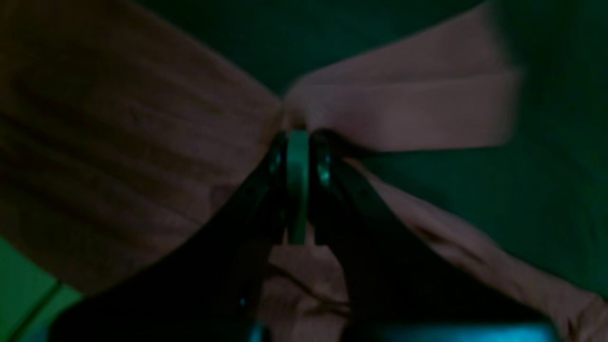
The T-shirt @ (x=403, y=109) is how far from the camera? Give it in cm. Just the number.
18.4
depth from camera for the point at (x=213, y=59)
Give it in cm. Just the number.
18.2
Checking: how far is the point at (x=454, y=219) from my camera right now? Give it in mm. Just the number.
195
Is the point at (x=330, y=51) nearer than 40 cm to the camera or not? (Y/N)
Y.
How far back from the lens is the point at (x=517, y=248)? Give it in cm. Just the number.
20.1
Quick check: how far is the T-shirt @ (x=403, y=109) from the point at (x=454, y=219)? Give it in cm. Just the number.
9.2
